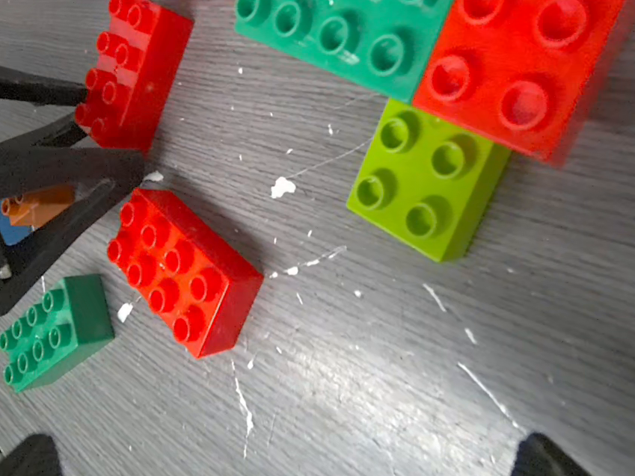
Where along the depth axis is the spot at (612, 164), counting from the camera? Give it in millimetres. Roughly 127 mm from the viewpoint.
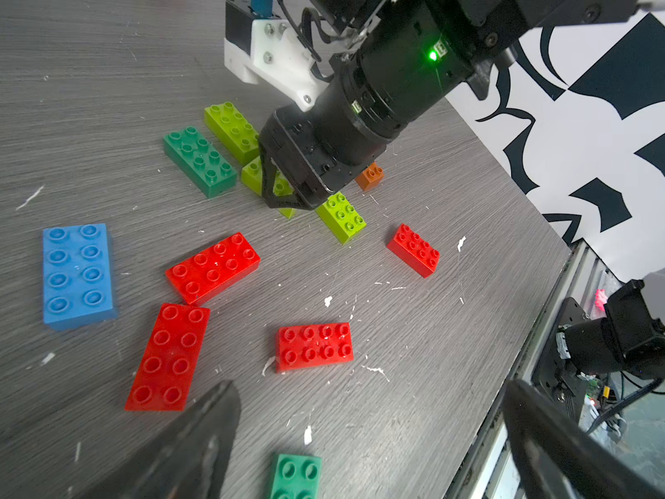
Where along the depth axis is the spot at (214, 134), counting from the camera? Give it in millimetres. Roughly 324 mm from the viewpoint.
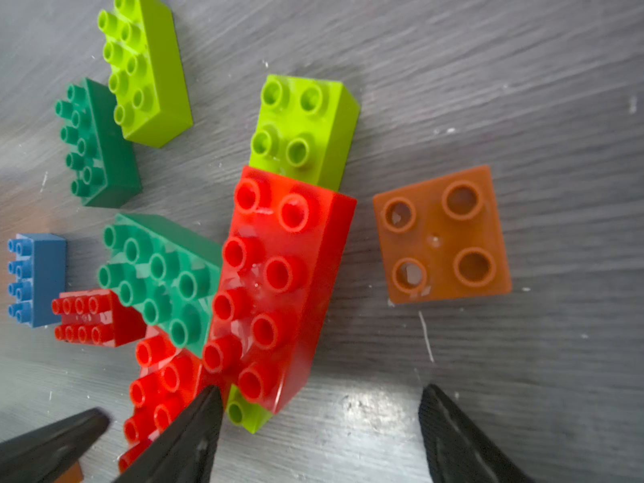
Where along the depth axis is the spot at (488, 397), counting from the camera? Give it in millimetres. Roughly 88 mm from the viewpoint.
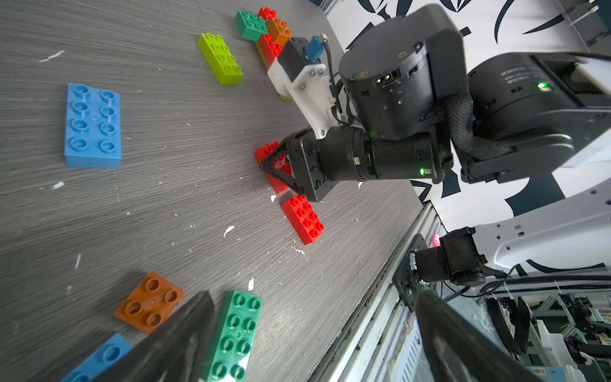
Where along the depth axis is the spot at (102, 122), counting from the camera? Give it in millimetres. Roughly 182 mm from the viewpoint.
